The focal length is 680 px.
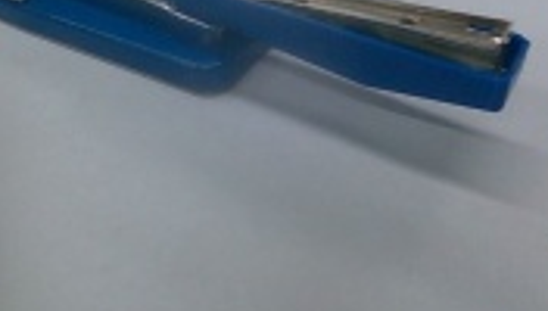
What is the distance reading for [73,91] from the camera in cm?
22.0

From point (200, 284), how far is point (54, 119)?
0.078 metres

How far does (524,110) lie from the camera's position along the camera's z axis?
0.225 meters

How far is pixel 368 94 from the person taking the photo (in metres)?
0.225

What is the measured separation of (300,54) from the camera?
0.208 metres

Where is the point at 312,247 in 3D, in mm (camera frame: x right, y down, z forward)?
(10, 24, 183)

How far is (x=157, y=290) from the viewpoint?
170 millimetres

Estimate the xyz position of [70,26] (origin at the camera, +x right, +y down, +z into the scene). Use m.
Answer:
(-0.073, -0.046, 0.232)

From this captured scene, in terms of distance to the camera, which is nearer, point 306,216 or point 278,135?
point 306,216

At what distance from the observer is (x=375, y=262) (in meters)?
0.180

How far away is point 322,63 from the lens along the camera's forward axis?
0.677ft

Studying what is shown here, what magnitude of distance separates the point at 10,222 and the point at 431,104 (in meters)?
0.134

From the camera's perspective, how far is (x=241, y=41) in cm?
22.6

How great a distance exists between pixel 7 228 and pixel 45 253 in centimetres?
1.5

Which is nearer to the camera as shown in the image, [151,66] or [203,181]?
[203,181]

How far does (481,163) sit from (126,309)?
11.0cm

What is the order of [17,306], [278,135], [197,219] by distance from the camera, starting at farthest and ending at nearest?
1. [278,135]
2. [197,219]
3. [17,306]

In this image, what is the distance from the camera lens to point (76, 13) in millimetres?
235

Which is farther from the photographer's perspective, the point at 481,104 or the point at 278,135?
the point at 278,135

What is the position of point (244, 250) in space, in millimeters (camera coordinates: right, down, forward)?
(-8, 24, 180)

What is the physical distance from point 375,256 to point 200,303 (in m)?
0.047

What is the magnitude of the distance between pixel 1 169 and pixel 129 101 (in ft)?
0.152

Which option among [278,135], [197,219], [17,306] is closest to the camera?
[17,306]
